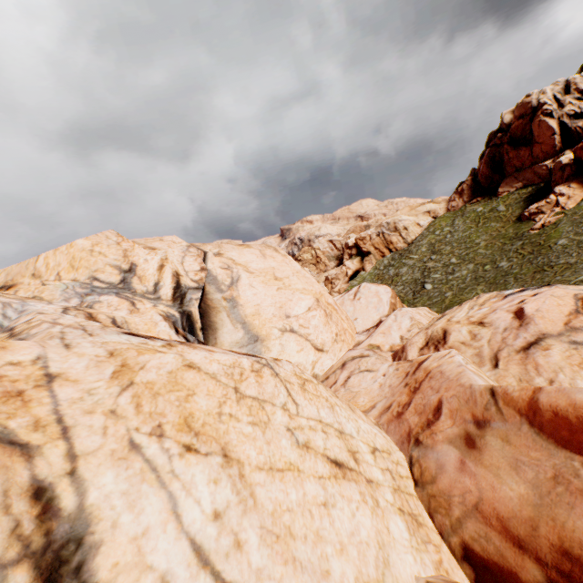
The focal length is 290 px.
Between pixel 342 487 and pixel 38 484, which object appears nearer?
pixel 38 484

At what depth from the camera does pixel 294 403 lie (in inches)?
252

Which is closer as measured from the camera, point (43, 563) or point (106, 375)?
point (43, 563)

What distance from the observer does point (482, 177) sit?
152 feet

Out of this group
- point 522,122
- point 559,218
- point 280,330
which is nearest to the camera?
point 280,330

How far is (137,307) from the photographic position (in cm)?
866

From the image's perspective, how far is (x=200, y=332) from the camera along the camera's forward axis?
33.5 feet

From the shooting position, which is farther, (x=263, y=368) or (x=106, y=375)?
(x=263, y=368)

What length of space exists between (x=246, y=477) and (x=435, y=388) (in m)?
5.41

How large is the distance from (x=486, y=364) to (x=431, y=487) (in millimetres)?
4077

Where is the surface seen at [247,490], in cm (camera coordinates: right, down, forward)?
(-62, 278, 407)

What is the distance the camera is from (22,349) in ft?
13.3

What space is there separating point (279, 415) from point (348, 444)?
177cm

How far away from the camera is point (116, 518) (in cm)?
289

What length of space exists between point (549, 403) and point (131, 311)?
9.80m

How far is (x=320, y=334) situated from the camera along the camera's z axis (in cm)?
1395

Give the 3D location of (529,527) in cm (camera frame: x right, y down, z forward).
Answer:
(367, 365, 450)

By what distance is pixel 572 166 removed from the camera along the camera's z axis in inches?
1294

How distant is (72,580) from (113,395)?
200 cm

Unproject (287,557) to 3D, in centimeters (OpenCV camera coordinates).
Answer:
(-5, 331, 364)

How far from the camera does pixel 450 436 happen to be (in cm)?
629

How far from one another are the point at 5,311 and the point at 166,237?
7.83 meters

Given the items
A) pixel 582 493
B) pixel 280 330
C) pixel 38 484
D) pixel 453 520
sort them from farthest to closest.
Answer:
pixel 280 330, pixel 453 520, pixel 582 493, pixel 38 484
